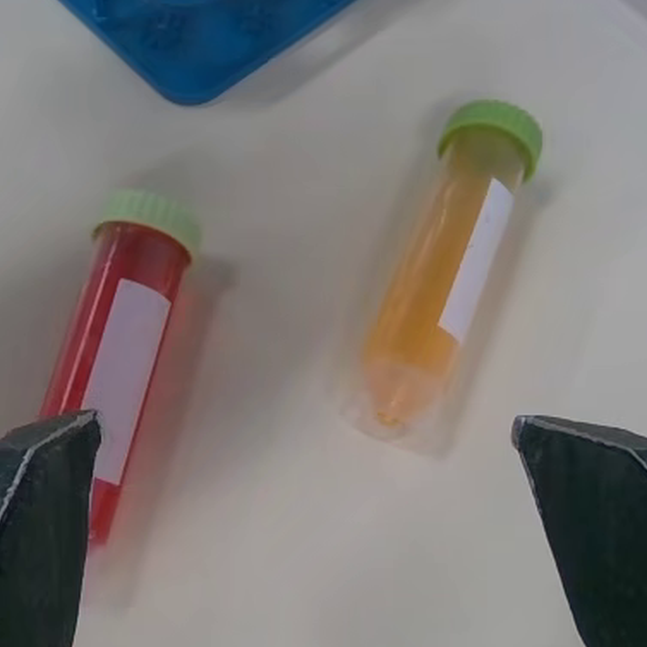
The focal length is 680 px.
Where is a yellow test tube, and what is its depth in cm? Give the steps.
Location: (491, 145)
Endpoints: (376, 435), (507, 103)
Span in the image = √((507 - 376)² + (435 - 103)²) = 357 px
Real span ≈ 12.8 cm
Distance from the camera = focal length · real span / span in the image = 680 · 12.8 / 357 = 24.4 cm
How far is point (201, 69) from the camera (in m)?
0.259
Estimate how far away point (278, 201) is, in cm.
25.0
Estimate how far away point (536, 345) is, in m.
0.237
